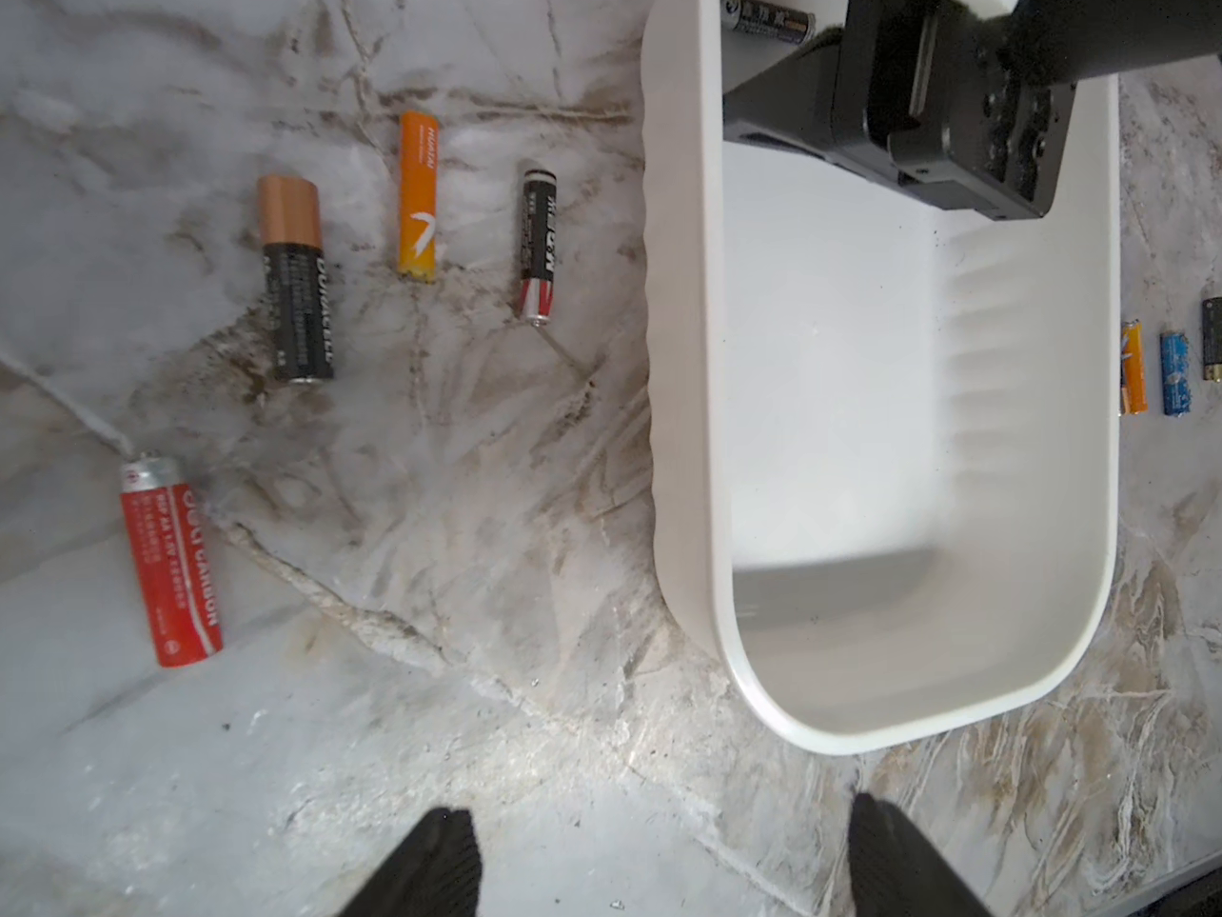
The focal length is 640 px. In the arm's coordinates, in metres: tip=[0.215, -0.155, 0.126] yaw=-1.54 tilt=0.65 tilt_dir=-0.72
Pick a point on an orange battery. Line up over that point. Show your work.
Orange battery: pixel (419, 127)
Going straight down, the gripper lands at: (494, 646)
Gap right in the picture ≈ -0.022 m
Gap up in the picture ≈ 0.140 m
Picture right, in the arm's axes = (cos(yaw), sin(yaw)) = (cos(-1.54), sin(-1.54)) = (0.031, -1.000)
Picture up, in the arm's axes = (-sin(yaw), cos(yaw)) = (1.000, 0.031)
Move = gap right × picture right + gap up × picture up = -0.022 × (0.031, -1.000) + 0.140 × (1.000, 0.031) = (0.139, 0.026) m
New position = tip + move = (0.215, -0.155) + (0.139, 0.026) = (0.354, -0.129) m
Distance to move = √(0.139² + 0.026²) = 0.141 m
Lined up before moving (within 0.02 m)? 0.141 ≥ 0.02, so no
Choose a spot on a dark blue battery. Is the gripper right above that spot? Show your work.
Dark blue battery: pixel (1173, 348)
Going straight down, the gripper lands at: (494, 646)
Gap right in the picture ≈ 0.356 m
Gap up in the picture ≈ 0.108 m
Picture right, in the arm's axes = (cos(yaw), sin(yaw)) = (cos(-1.54), sin(-1.54)) = (0.031, -1.000)
Picture up, in the arm's axes = (-sin(yaw), cos(yaw)) = (1.000, 0.031)
Move = gap right × picture right + gap up × picture up = 0.356 × (0.031, -1.000) + 0.108 × (1.000, 0.031) = (0.119, -0.353) m
New position = tip + move = (0.215, -0.155) + (0.119, -0.353) = (0.334, -0.508) m
Distance to move = √(0.119² + (-0.353)²) = 0.373 m
Lined up (within 0.02 m)? 0.373 ≥ 0.02, so no
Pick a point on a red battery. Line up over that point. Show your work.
Red battery: pixel (158, 500)
Going straight down, the gripper lands at: (494, 646)
Gap right in the picture ≈ -0.082 m
Gap up in the picture ≈ 0.046 m
Picture right, in the arm's axes = (cos(yaw), sin(yaw)) = (cos(-1.54), sin(-1.54)) = (0.031, -1.000)
Picture up, in the arm's axes = (-sin(yaw), cos(yaw)) = (1.000, 0.031)
Move = gap right × picture right + gap up × picture up = -0.082 × (0.031, -1.000) + 0.046 × (1.000, 0.031) = (0.043, 0.083) m
New position = tip + move = (0.215, -0.155) + (0.043, 0.083) = (0.258, -0.072) m
Distance to move = √(0.043² + 0.083²) = 0.093 m
Lined up before moving (within 0.02 m)? 0.093 ≥ 0.02, so no
